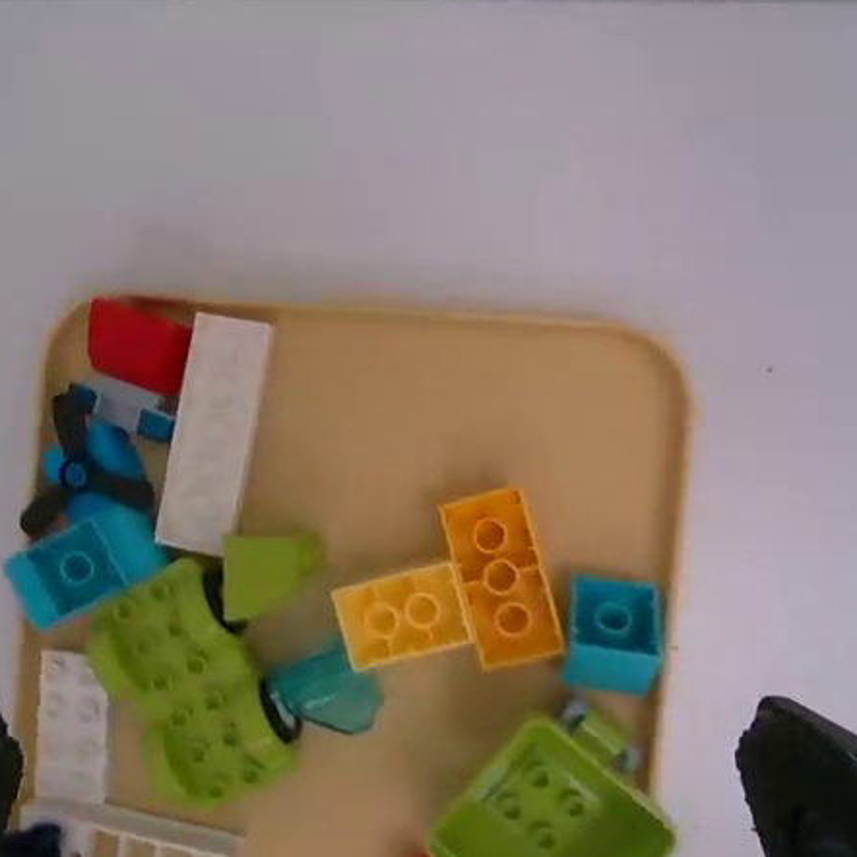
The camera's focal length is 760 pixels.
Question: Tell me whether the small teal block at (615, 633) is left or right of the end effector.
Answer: right

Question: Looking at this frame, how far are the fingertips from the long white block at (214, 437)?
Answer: 231 millimeters

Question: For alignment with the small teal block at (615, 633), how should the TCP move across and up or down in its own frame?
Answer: right 91 millimeters; down 107 millimeters

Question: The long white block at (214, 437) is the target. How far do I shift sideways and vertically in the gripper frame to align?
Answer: left 64 millimeters; down 54 millimeters

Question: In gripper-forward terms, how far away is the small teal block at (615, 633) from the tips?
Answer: 154 millimeters

